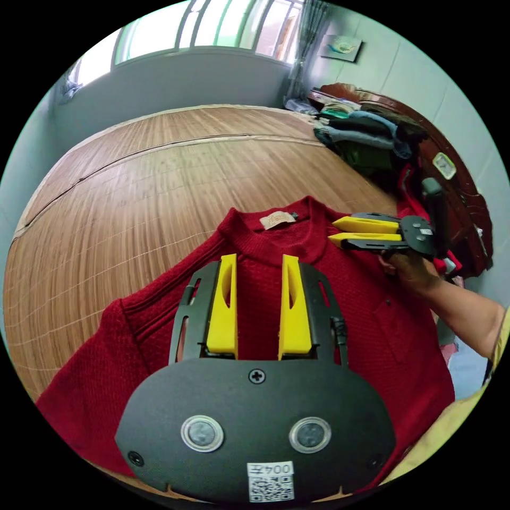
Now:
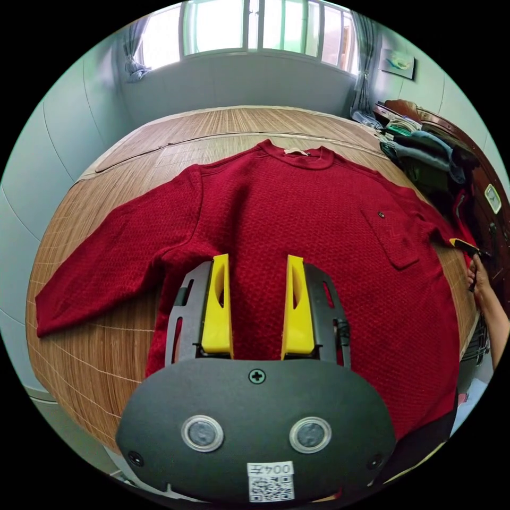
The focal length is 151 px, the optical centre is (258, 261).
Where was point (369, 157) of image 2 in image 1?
[300, 148]
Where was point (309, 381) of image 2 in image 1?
on the gripper
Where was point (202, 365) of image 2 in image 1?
on the gripper
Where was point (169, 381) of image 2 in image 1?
on the gripper
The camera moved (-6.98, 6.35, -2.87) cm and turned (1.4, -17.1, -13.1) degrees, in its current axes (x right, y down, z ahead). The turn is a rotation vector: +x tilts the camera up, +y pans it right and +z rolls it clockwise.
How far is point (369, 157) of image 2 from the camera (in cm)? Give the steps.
In image 1: (300, 148)
Lens distortion: too large to triangulate
Depth by eye: about 39.9 cm
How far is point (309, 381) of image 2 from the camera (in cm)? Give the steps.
In image 1: it moves with the camera, so can't triangulate
Depth by eye: about 4.3 cm
